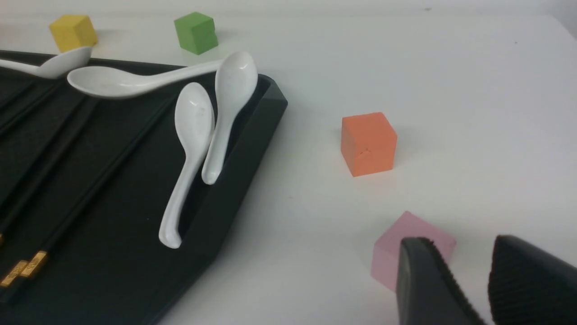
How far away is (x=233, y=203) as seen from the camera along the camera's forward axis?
29.7 centimetres

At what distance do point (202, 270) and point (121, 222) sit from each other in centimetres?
10.0

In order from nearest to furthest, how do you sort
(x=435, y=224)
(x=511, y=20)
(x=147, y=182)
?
(x=435, y=224)
(x=147, y=182)
(x=511, y=20)

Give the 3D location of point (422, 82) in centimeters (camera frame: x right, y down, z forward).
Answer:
(13.7, -9.6, 44.8)

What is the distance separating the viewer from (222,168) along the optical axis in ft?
1.071

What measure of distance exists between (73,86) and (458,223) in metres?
0.408

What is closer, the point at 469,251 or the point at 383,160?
the point at 469,251

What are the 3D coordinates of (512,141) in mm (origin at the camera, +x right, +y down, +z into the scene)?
(189, -25, 362)

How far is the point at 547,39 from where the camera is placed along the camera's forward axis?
0.499 m

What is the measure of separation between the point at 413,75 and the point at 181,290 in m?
0.342

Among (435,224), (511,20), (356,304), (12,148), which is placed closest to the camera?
(356,304)

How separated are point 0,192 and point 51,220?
0.067 metres

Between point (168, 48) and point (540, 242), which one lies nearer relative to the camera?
point (540, 242)

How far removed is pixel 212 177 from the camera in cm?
32.6

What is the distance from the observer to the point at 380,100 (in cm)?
42.9

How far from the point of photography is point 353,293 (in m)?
0.265

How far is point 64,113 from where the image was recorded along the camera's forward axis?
44.1 centimetres

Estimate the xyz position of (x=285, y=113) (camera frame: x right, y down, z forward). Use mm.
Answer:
(-13, -60, 428)

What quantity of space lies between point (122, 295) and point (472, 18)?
1.768ft

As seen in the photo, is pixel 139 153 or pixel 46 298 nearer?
pixel 46 298

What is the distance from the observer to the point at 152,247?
299mm

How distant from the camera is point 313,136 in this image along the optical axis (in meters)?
0.395

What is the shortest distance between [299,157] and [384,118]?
0.273 ft
